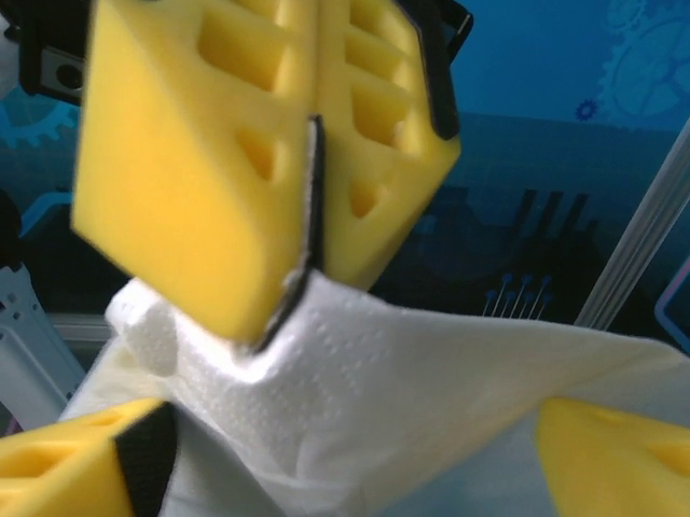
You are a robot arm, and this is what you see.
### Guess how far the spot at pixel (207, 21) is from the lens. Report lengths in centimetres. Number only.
5.1

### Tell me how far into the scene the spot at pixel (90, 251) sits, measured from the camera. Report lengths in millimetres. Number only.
674

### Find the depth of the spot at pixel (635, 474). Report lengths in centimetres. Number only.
6.1

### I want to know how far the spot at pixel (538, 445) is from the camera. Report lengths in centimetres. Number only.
9.3

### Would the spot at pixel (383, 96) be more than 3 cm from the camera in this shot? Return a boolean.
true

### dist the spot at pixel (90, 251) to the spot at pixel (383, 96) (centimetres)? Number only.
74.0

